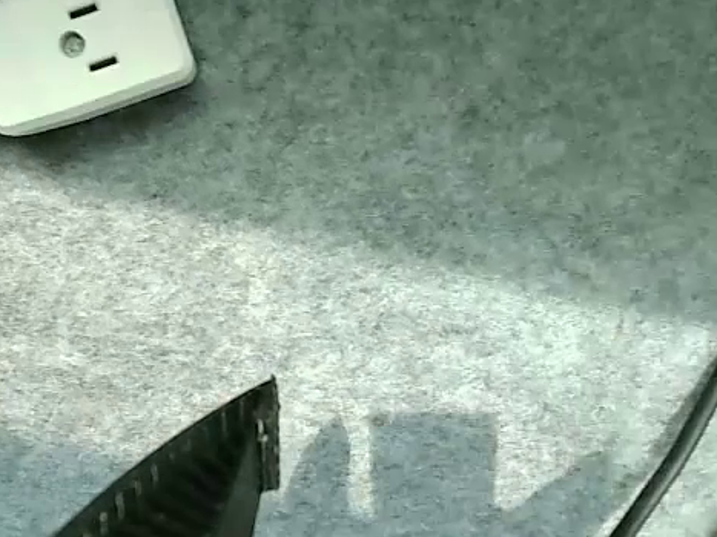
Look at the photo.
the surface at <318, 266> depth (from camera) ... 19 centimeters.
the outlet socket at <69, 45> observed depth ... 16 centimeters.
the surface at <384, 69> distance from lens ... 18 centimeters.
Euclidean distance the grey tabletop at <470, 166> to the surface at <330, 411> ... 8 centimeters.
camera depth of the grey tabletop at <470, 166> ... 19 centimeters.
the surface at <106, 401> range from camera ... 20 centimeters.
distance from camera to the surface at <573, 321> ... 20 centimeters.
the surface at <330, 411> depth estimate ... 20 centimeters.
